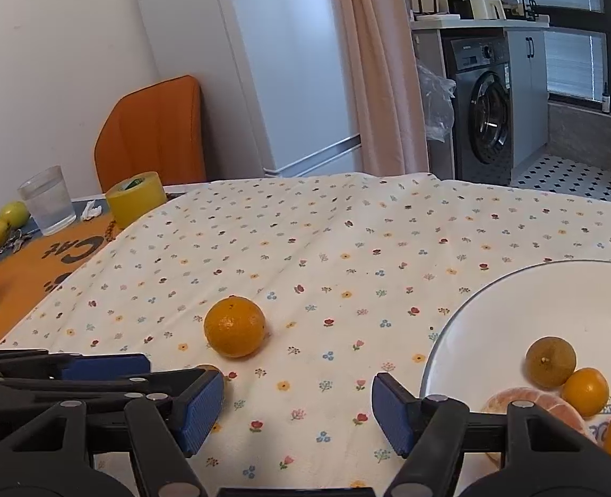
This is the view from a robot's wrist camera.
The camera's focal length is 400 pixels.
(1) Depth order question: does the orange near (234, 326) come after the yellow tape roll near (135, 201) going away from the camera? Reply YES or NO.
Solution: NO
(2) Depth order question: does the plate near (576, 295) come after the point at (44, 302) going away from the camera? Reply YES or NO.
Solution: NO
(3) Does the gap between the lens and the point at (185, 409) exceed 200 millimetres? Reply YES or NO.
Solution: NO
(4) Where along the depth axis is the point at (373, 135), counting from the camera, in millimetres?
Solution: roughly 1150 millimetres
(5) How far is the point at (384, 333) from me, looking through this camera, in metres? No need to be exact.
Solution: roughly 0.24 metres
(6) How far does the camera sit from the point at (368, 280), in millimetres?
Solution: roughly 290 millimetres
